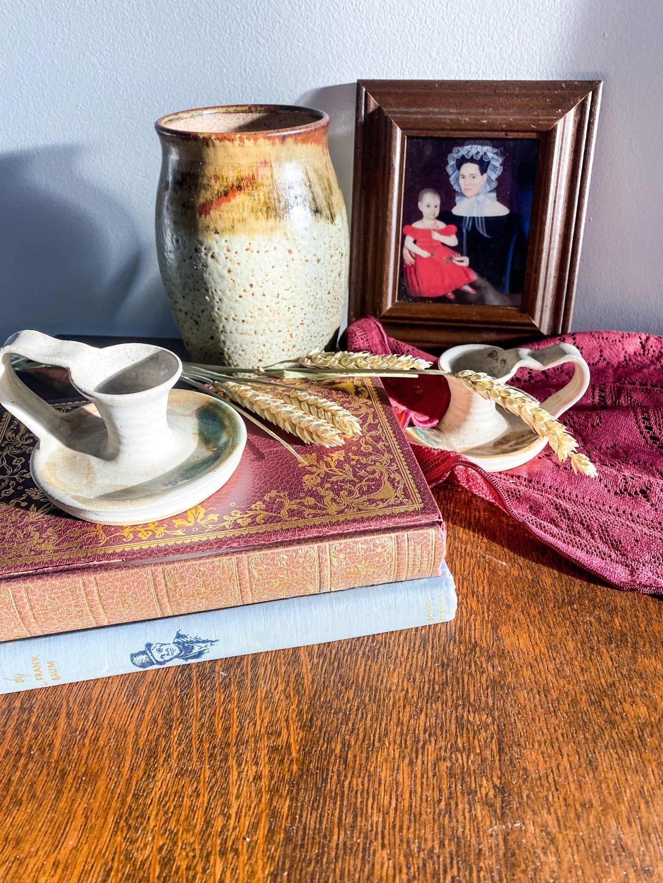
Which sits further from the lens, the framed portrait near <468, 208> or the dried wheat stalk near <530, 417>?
the framed portrait
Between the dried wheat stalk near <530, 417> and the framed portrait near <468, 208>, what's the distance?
174 millimetres
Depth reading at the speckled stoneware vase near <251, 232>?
609 millimetres
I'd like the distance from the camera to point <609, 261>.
722 millimetres
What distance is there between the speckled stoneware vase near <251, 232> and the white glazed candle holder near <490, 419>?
189 millimetres
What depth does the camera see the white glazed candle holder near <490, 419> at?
649 millimetres
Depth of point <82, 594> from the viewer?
520 millimetres
